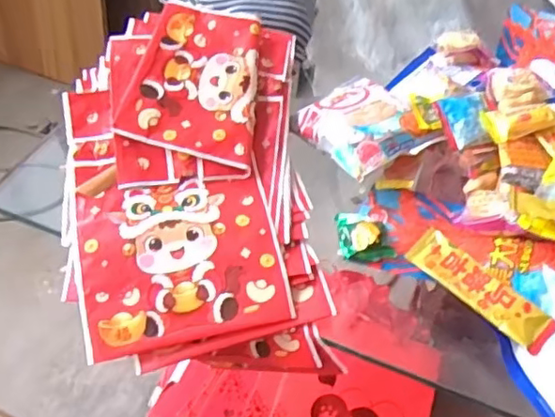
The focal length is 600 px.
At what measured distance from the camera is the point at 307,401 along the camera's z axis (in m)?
0.744

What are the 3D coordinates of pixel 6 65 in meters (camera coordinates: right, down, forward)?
(-0.592, -0.312, 1.322)

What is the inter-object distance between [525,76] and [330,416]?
45.1 centimetres

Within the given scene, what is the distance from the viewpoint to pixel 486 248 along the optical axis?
455 millimetres

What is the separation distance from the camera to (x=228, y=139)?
0.484 metres

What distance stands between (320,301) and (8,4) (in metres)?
1.105

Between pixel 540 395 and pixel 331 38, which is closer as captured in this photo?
pixel 540 395

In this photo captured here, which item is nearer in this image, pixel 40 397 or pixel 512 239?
pixel 512 239

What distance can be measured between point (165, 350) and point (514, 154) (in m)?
0.315

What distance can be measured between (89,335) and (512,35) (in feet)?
1.685

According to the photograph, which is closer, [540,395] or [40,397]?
[540,395]

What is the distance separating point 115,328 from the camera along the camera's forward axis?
0.422 meters

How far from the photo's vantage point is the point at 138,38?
20.38 inches

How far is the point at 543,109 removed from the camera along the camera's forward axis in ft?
1.655

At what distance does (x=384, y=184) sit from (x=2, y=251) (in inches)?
29.46

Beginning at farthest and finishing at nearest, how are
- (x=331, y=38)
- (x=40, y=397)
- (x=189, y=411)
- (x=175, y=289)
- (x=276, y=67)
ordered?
(x=331, y=38), (x=40, y=397), (x=189, y=411), (x=276, y=67), (x=175, y=289)

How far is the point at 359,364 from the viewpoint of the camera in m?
0.771

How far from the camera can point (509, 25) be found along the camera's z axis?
0.645m

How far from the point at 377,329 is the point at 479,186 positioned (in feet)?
1.146

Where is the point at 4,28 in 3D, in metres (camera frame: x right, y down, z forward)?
(-0.581, -0.382, 1.288)

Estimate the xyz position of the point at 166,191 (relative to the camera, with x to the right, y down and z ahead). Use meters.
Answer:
(-0.087, -0.014, 0.475)

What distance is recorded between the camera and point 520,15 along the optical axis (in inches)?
25.46

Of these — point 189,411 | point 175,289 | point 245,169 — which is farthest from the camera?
point 189,411
